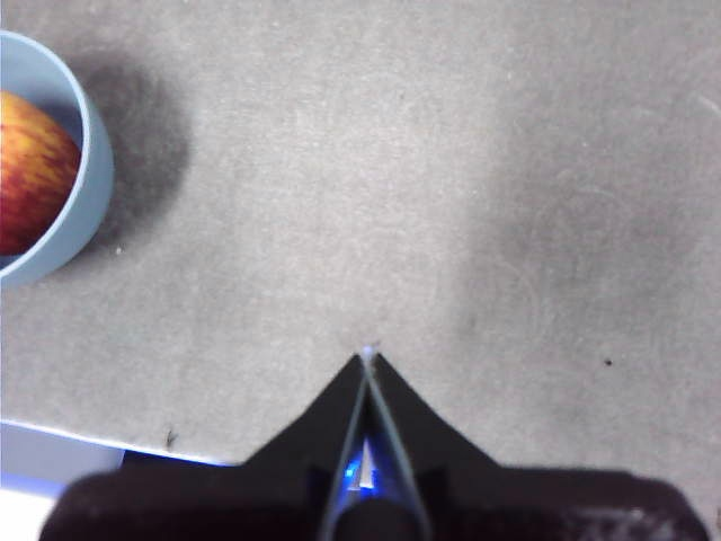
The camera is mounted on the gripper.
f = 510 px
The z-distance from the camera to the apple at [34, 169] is 21.7 centimetres.
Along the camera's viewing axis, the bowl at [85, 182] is 21.3 centimetres out.
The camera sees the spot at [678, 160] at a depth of 25.2 centimetres.
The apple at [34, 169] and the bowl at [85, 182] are 2.5 centimetres apart.
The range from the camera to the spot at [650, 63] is 26.2 centimetres.
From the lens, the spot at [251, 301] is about 25.3 centimetres away.
